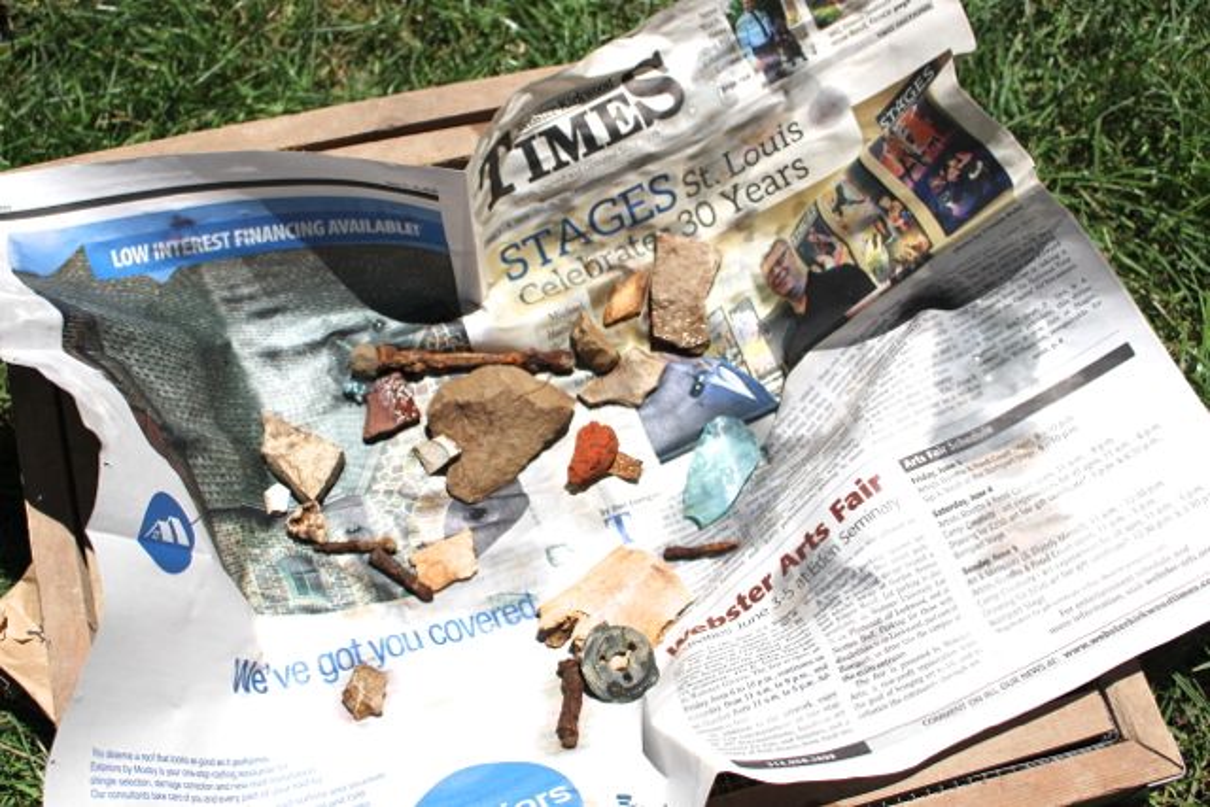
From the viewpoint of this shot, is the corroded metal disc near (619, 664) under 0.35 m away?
no

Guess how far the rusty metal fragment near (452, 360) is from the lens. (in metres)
Maybe 0.924 m.

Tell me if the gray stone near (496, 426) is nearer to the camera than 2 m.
yes

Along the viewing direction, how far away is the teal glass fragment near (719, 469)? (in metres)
0.911 m.

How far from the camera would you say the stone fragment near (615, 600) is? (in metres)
Roughly 0.885 m.

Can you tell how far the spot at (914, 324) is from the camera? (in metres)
About 0.895 m from the camera.

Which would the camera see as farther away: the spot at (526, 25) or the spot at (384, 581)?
the spot at (526, 25)

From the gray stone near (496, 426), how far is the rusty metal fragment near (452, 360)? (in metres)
About 0.042 m apart.

